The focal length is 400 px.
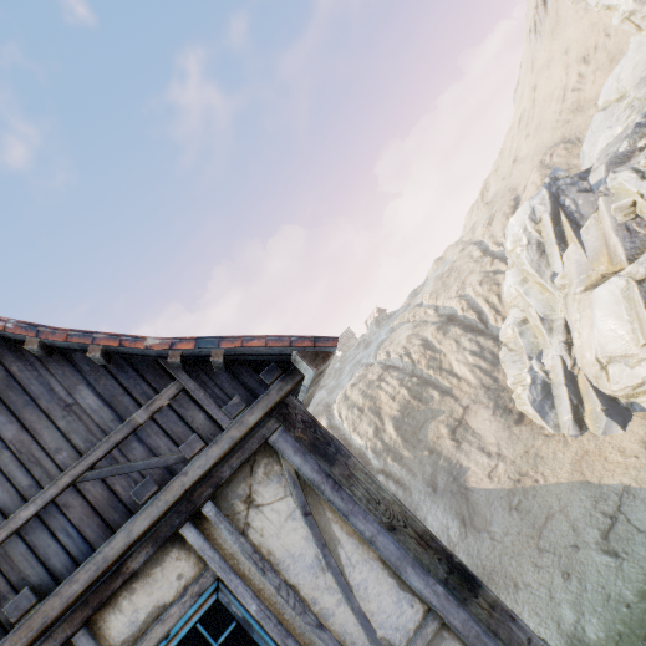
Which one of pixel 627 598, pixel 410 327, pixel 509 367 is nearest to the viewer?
pixel 627 598

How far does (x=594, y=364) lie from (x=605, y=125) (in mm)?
19423

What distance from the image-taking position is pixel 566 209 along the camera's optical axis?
83.0 feet

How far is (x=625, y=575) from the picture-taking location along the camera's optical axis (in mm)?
14569

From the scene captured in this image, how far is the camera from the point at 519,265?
96.6 feet

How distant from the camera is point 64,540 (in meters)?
2.68

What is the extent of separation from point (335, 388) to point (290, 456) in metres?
54.6

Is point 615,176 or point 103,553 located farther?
point 615,176

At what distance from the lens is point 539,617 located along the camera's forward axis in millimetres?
15943

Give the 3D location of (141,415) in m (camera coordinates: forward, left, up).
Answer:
(3.05, 1.39, -0.71)

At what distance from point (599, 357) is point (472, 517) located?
1148 cm

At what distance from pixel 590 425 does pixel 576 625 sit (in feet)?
32.9

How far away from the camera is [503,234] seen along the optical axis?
43352mm

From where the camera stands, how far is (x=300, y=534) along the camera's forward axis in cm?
303

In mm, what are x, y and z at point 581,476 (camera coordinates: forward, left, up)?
(19470, -12931, -7684)

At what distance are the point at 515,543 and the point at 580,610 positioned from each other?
182 inches

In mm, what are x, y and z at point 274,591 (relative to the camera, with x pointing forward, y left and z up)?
(2856, 352, -1968)

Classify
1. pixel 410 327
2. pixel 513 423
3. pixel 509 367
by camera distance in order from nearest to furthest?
pixel 513 423 → pixel 509 367 → pixel 410 327

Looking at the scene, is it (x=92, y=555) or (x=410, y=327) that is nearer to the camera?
(x=92, y=555)

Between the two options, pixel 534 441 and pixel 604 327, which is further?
pixel 534 441

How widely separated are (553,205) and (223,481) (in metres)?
29.2

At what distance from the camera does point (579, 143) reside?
38.8 meters

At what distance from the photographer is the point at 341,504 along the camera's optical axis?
123 inches
